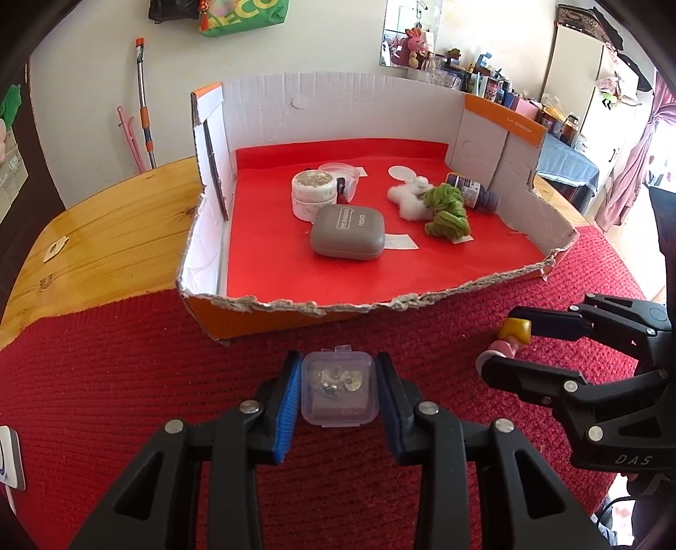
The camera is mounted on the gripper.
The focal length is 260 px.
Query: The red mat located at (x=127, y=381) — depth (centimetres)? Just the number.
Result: 10.9
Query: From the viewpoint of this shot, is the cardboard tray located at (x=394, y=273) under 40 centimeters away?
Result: yes
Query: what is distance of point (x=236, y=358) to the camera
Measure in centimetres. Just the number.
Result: 12.8
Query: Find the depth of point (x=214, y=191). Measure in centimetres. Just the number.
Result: 16.5
